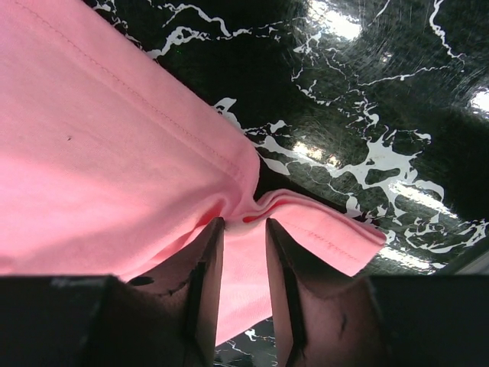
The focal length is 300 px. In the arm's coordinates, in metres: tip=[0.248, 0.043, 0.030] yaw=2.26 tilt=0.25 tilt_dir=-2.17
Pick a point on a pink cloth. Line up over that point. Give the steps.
Pink cloth: at (119, 164)
Going straight down, the gripper lands at: (245, 209)
Gap right in the image ≈ -0.066 m
Gap up in the image ≈ 0.023 m
Image right, in the arm's axes = (cos(yaw), sin(yaw)) = (cos(2.26), sin(2.26)) = (-0.636, 0.772)
Image up, in the arm's axes = (-sin(yaw), cos(yaw)) = (-0.772, -0.636)
Move = gap right × image right + gap up × image up = -0.066 × (-0.636, 0.772) + 0.023 × (-0.772, -0.636) = (0.024, -0.066) m
Target = tip + move = (0.248, 0.043) + (0.024, -0.066) = (0.272, -0.023) m
Length of the move = √(0.024² + (-0.066)²) = 0.070 m
Lined up before moving (within 0.02 m)? 0.070 ≥ 0.02, so no
